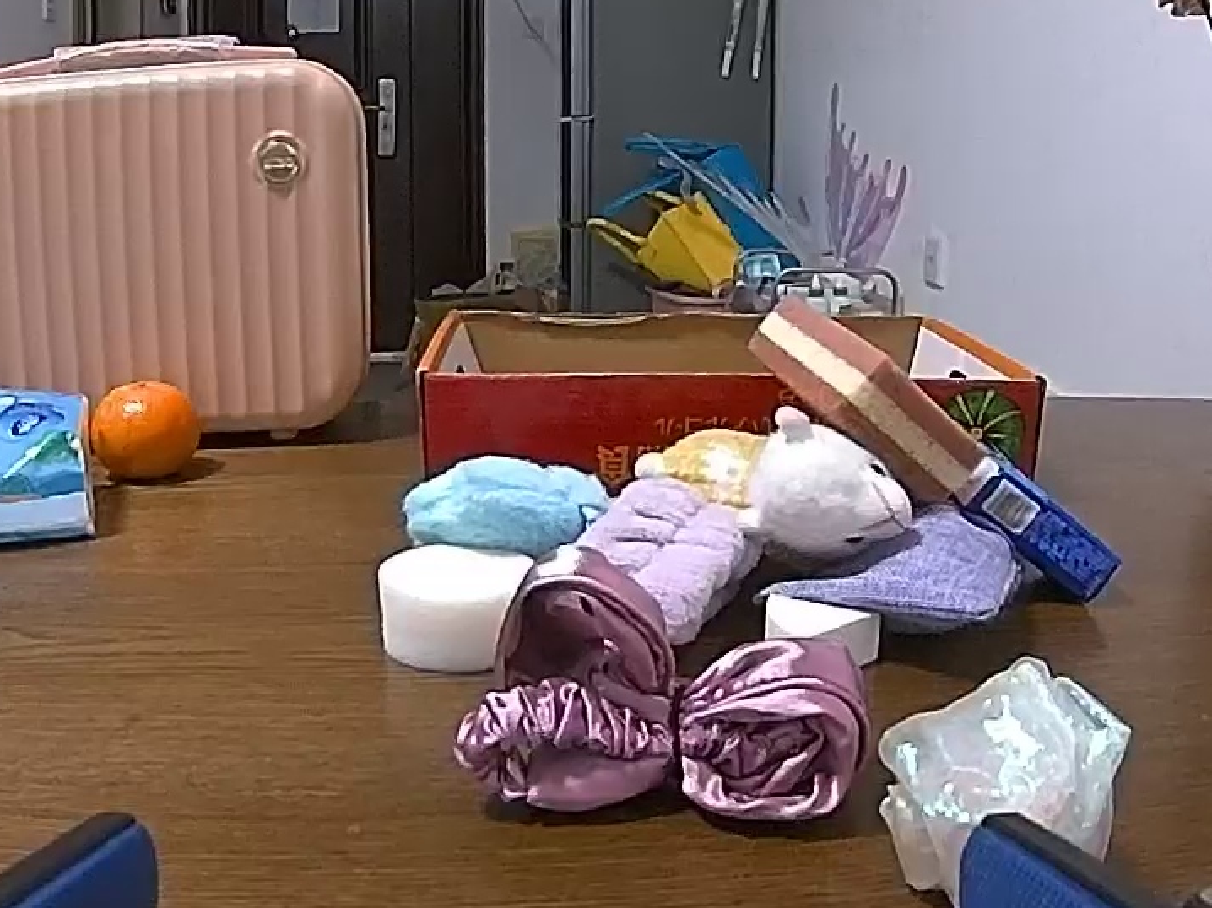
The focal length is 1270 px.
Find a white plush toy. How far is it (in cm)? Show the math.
Pixel: (824, 485)
Edges: (753, 467), (888, 540)
Apparent span = sqrt((888 - 753)**2 + (540 - 467)**2) = 153 px
Real span ~ 5.8 cm
Depth = focal length * real span / apparent span = 1270 * 5.8 / 153 = 48.1 cm
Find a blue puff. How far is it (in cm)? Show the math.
Pixel: (495, 498)
Edges: (405, 495), (599, 515)
Apparent span = sqrt((599 - 405)**2 + (515 - 495)**2) = 195 px
Real span ~ 7.8 cm
Depth = focal length * real span / apparent span = 1270 * 7.8 / 195 = 50.8 cm
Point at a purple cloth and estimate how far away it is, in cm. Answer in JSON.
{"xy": [925, 567], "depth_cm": 45.3}
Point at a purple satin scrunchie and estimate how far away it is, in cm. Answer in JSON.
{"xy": [655, 718], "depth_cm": 36.2}
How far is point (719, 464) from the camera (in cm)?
53.5
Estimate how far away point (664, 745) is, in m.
0.358
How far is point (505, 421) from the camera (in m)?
0.634
